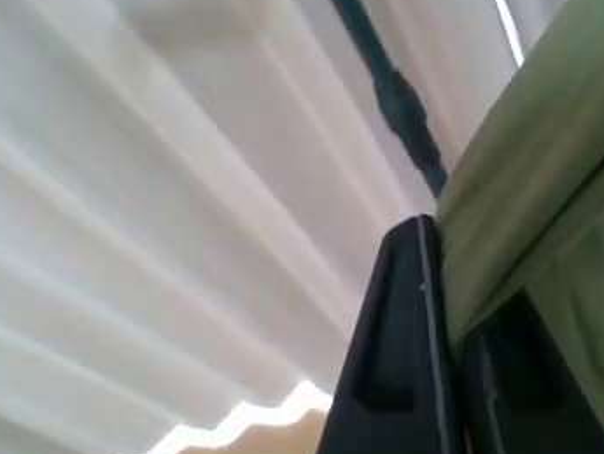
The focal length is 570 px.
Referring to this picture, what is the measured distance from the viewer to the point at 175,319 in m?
1.09

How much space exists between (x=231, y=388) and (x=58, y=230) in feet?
1.80

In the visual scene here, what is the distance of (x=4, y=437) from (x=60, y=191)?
0.78 meters

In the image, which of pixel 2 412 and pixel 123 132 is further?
pixel 2 412

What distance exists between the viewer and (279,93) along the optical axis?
29.94 inches

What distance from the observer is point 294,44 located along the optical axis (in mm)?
704

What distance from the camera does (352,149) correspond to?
81.5cm

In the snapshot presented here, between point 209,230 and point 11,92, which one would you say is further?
point 209,230

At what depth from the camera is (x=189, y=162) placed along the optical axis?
33.28 inches

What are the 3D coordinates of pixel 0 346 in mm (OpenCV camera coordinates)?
(-546, 222, 1133)

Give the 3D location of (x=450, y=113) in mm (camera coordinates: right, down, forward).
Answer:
(211, -162, 798)

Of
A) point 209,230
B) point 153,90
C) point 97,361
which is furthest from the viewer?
point 97,361

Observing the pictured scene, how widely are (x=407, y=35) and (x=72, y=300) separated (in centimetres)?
71.4

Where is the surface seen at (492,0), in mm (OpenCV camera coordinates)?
(222, -264, 654)

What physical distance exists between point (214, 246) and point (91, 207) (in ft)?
0.61

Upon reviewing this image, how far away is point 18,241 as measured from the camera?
3.062 ft

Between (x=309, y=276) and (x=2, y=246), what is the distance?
0.47 m

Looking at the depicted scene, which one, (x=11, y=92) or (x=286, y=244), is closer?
(x=11, y=92)

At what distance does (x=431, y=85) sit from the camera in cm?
76.8

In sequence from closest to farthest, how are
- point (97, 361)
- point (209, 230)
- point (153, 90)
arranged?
point (153, 90) < point (209, 230) < point (97, 361)

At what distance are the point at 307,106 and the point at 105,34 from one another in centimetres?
24.5

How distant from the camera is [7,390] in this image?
4.099ft

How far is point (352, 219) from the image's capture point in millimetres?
917
